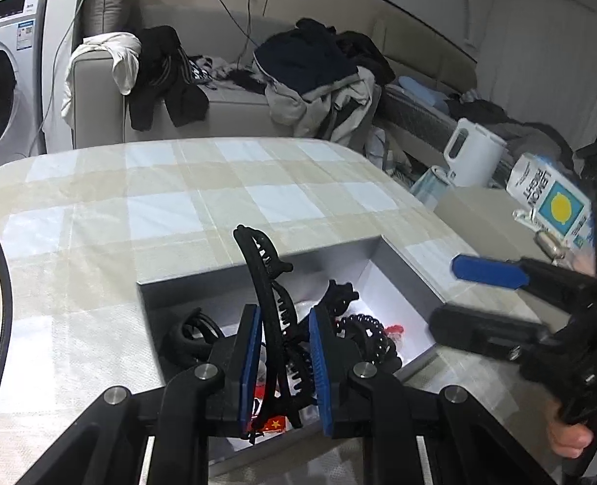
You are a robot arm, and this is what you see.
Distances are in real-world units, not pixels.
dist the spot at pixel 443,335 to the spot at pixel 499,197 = 56 cm
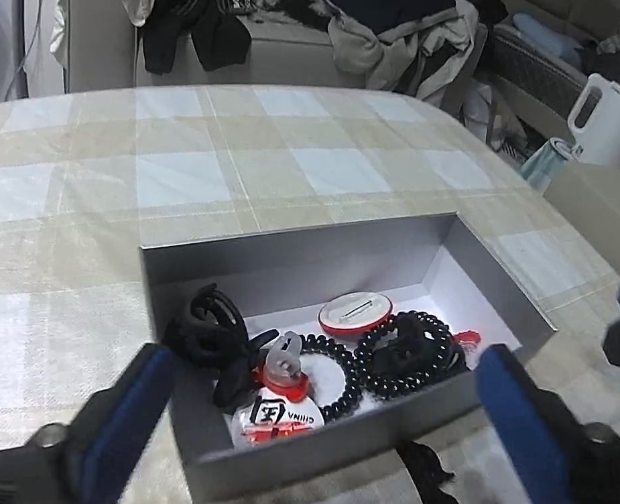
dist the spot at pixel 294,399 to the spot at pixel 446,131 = 44 cm
